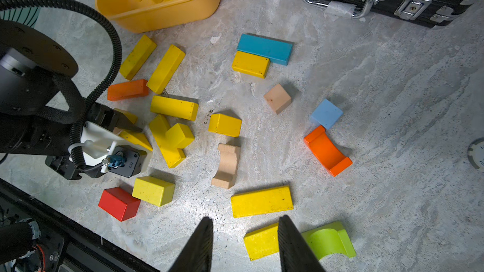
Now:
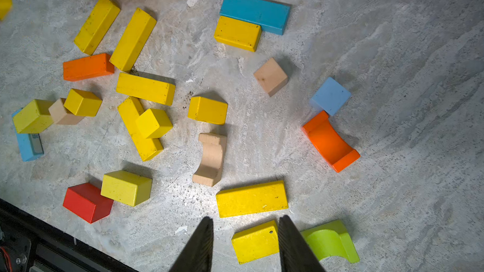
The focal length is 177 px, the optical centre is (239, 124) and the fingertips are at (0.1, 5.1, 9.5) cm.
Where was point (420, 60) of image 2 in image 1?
[399, 85]
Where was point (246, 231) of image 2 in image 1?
[256, 230]
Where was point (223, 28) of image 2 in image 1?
[239, 60]
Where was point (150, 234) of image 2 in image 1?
[170, 234]
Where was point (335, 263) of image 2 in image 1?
[337, 262]
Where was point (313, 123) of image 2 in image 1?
[312, 135]
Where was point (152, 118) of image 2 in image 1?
[179, 130]
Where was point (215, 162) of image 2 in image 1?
[230, 169]
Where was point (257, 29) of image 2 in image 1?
[266, 61]
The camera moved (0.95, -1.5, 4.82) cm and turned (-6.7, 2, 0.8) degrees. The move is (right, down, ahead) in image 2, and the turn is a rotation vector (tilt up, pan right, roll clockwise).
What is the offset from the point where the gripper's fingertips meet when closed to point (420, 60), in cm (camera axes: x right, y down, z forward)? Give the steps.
In image 1: (399, 85)
Lens distortion: small
With the camera's turn undone = (399, 85) rotated by (6.7, -2, -0.8) degrees = (392, 62)
Shift in x = 392 - 420 = -28 px
Pixels from centre = 392 - 239 = 153 px
Depth = (focal length · move right - pixels from centre · move ahead) / shift = (177 · 0.95 - 153 · 4.82) / (-28) = (168.15 - 737.46) / (-28) = -569.31 / (-28) = 20.3 cm
Right of the camera ≈ 20.8 cm
Down from the camera ≈ -6.9 cm
From the fingertips = (right, down, depth) - fingertips = (20.8, -6.9, 20.3) - (0.1, 5.1, 9.5) = (20.7, -12.0, 10.8) cm
Between the fingers? no
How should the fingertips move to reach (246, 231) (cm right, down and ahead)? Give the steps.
In image 1: (256, 230)
Lens distortion: small
With the camera's turn undone = (256, 230) rotated by (6.7, -2, -0.8) degrees = (250, 203)
Shift in y = 203 - 231 = -28 px
Pixels from centre = 203 - 124 = 79 px
Depth = (focal length · move down - pixels from centre · move ahead) / shift = (177 · (-1.5) - 79 · 4.82) / (-28) = (-265.5 - 380.78) / (-28) = -646.28 / (-28) = 23.1 cm
Right of the camera ≈ 0.9 cm
Down from the camera ≈ 13.0 cm
From the fingertips = (right, down, depth) - fingertips = (0.9, 13.0, 23.1) - (0.1, 5.1, 9.5) = (0.8, 7.9, 13.6) cm
Between the fingers? no
